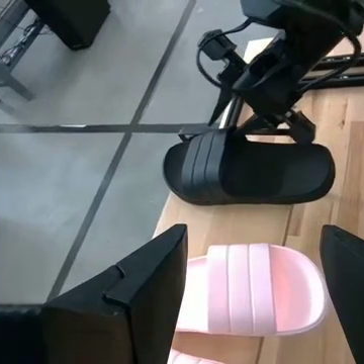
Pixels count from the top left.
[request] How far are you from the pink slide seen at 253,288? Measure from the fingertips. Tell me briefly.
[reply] Right now, the pink slide seen at 253,288 is 25.0 centimeters from the gripper tips.
